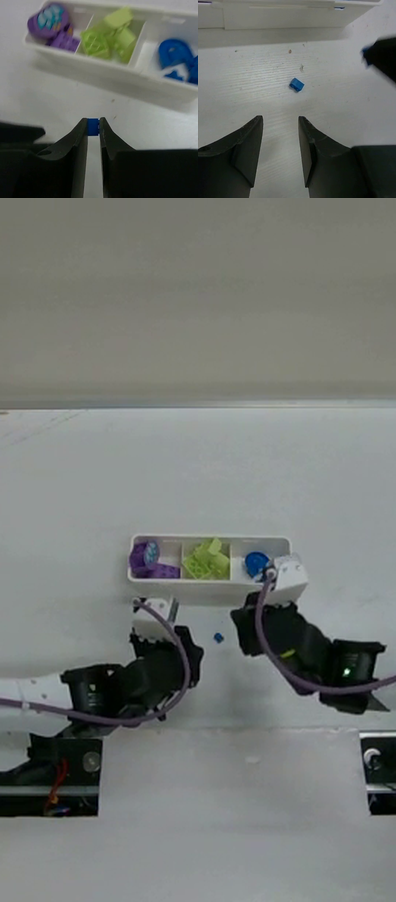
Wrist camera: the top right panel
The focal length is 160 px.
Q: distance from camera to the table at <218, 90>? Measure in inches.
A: 7.0 in
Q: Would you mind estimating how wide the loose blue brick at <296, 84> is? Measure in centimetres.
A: 1.7 cm
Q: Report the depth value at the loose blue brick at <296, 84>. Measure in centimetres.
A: 20.5 cm
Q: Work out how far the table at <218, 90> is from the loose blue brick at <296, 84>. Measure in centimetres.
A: 9.3 cm
